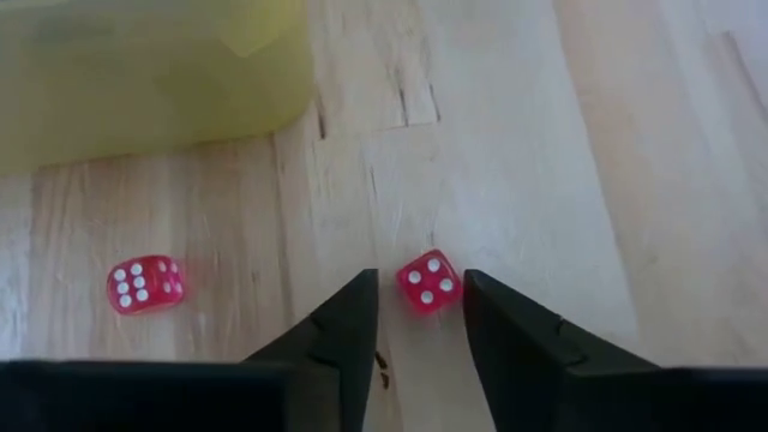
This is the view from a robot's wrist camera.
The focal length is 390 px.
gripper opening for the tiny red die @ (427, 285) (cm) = 1.5
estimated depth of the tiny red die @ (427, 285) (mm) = 106
